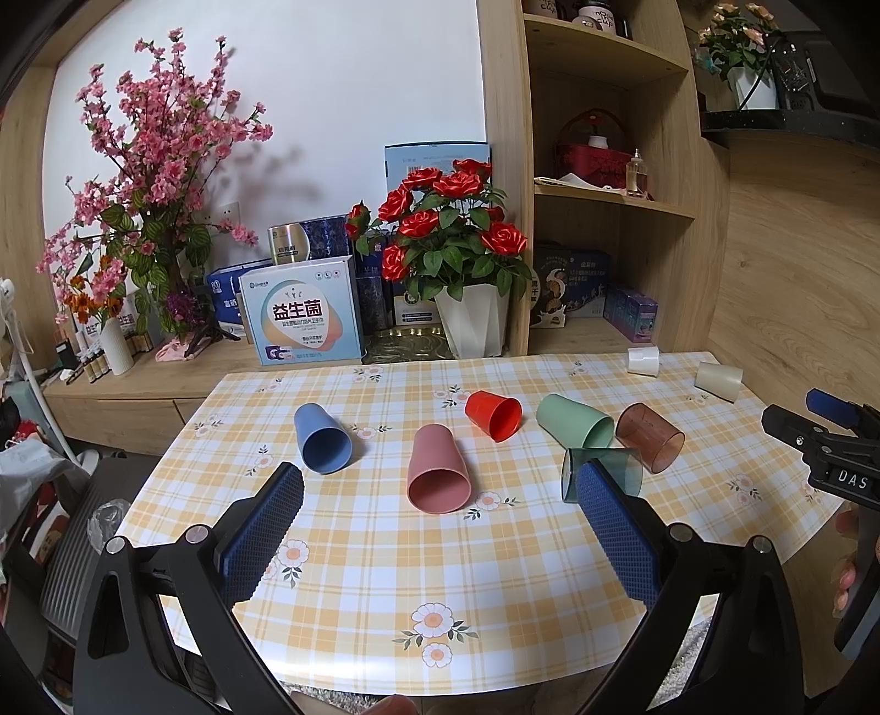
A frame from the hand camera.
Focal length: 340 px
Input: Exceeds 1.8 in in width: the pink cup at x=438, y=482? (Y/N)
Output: Y
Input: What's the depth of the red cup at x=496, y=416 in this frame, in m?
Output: 0.504 m
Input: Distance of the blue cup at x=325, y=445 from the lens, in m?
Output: 0.459 m
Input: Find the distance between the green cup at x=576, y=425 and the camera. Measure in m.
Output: 0.415 m
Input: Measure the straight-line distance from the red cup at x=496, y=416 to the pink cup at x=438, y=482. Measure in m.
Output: 0.151 m
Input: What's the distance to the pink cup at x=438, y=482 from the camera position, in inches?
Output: 15.8 in
